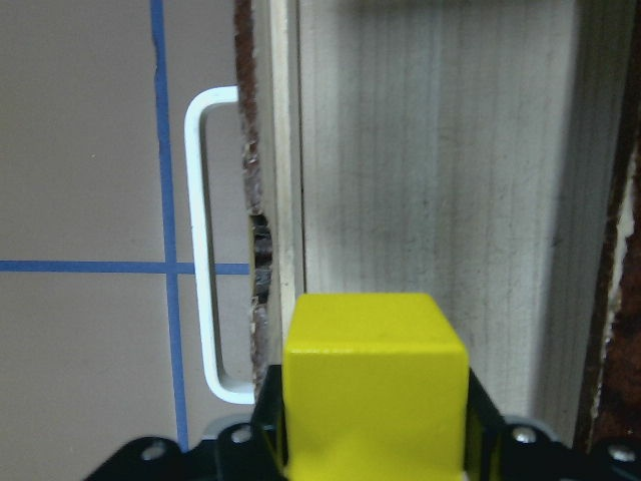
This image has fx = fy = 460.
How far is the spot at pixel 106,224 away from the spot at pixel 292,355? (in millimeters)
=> approx. 330 millimeters
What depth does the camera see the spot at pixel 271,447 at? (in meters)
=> approx. 0.116 meters
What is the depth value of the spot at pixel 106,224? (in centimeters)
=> approx. 39.6 centimeters
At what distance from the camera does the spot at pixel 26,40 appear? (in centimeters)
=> approx. 36.4 centimeters
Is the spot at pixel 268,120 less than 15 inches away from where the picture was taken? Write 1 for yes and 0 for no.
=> 1
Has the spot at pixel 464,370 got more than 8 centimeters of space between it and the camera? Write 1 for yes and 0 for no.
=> 1
